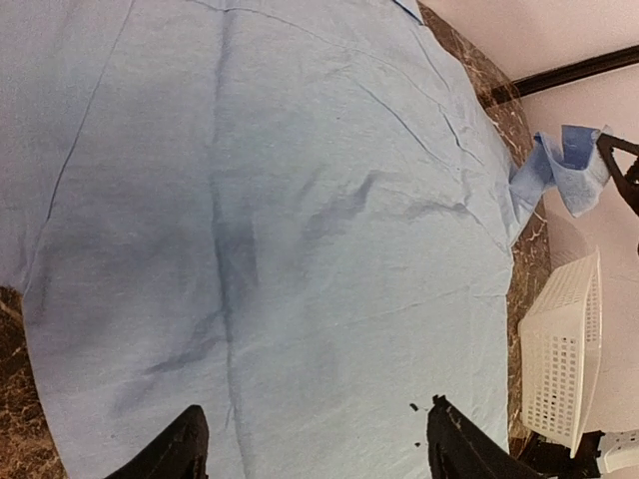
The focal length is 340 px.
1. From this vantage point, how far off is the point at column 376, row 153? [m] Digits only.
0.241
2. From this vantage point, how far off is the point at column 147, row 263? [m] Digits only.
0.141
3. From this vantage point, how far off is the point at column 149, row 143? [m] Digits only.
0.145
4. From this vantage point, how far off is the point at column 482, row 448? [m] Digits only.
0.061
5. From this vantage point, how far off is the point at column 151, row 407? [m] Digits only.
0.133
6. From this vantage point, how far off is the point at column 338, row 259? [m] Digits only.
0.210
